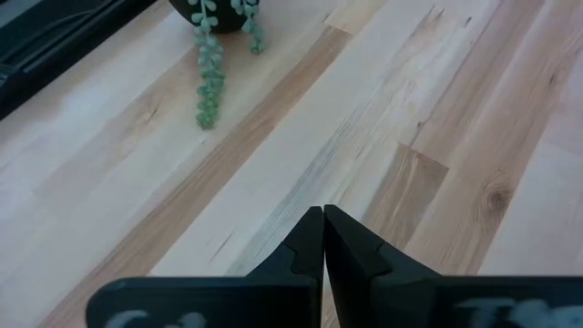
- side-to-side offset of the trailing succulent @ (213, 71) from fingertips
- About 0.084 meters to the left, I think.
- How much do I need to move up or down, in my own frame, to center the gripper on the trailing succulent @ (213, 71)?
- Moving 0.046 meters up aligns it.
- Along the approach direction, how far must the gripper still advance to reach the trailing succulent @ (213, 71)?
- Roughly 0.184 meters ahead of the tips.
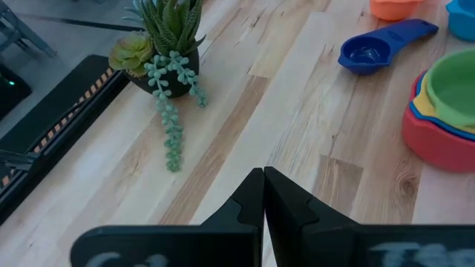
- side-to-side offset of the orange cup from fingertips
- About 0.193 meters to the right, I think.
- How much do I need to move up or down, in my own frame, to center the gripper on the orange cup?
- Moving 0.099 meters up aligns it.
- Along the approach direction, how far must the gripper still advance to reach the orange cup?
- Roughly 0.246 meters ahead of the tips.
